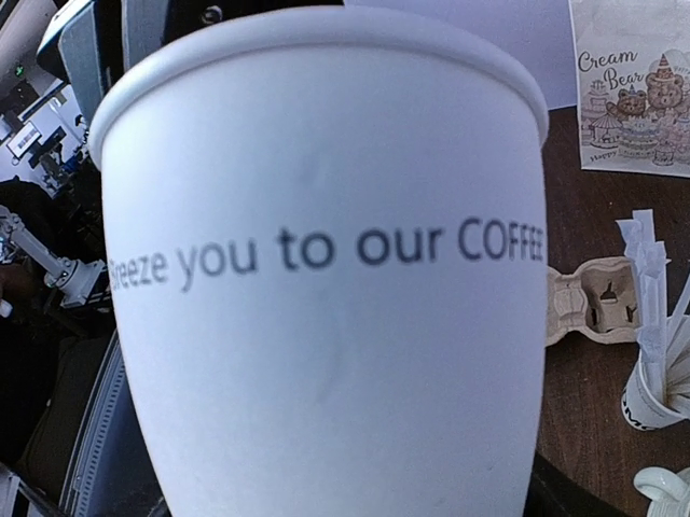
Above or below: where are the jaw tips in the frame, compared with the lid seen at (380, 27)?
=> In the frame, the jaw tips are below the lid seen at (380, 27).
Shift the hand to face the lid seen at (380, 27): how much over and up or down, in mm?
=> Approximately 2 mm right and 97 mm up.
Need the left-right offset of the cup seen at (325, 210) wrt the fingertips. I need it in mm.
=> From here, 4 mm left.
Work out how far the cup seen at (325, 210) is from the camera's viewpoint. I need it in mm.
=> The depth is 41 mm.
